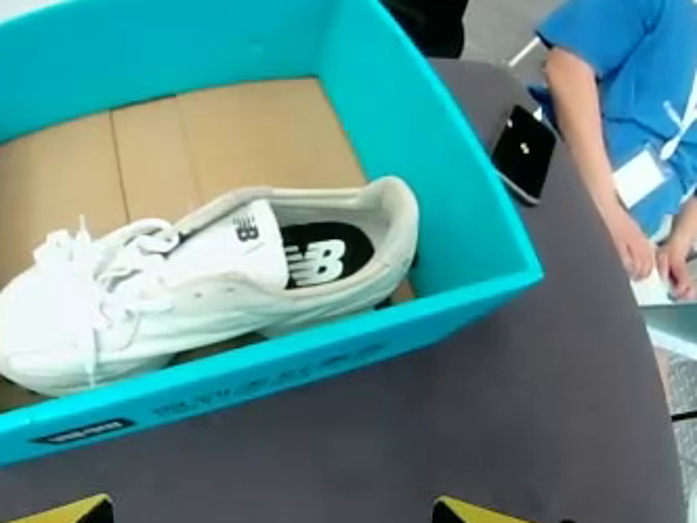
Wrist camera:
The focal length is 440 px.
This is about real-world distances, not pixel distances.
Distance, pixel 38,265 to pixel 641,206? A rough figure will do. Reply in plain English.
Answer: Straight line: 958 mm.
What's the spatial distance between pixel 208,36 and pixel 99,127? A rough figure will do. Reply in plain English.
Answer: Roughly 129 mm in a straight line.
Quick one: pixel 99,127 or pixel 38,265, which is farther out from the camera? Reply in plain English.
Answer: Pixel 99,127.
Judging from the image, how far is pixel 57,309 from pixel 486,423? A rough figure will do. Reply in plain English.
Answer: About 329 mm.
Which lies at the greater depth: pixel 641,206 or pixel 486,423? Reply in plain English.
Answer: Pixel 641,206 is the more distant one.
How far into the scene is pixel 572,70, counting from the camera? A rough figure will do. Reply in plain English.
Answer: I'd estimate 635 mm.
Estimate the camera's range to pixel 208,36. A rough figure will do. Reply in plain English.
Answer: The camera is 341 mm from pixel 208,36.
